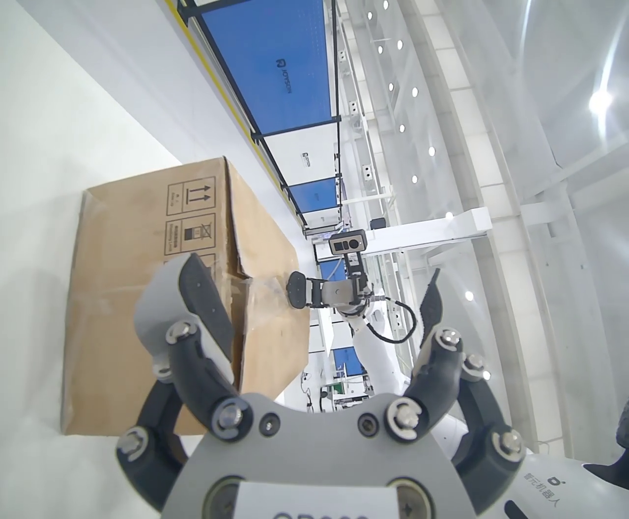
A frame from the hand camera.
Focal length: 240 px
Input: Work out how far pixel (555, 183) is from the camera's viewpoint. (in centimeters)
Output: ~351.0 cm
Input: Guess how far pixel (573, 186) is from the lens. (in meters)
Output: ~3.264 m
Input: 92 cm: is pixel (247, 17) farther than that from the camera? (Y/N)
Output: Y
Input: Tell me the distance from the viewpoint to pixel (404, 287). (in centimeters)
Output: ~660.6 cm
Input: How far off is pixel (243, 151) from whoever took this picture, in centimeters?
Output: ~248.1 cm
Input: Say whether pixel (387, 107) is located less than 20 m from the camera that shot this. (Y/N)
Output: Y
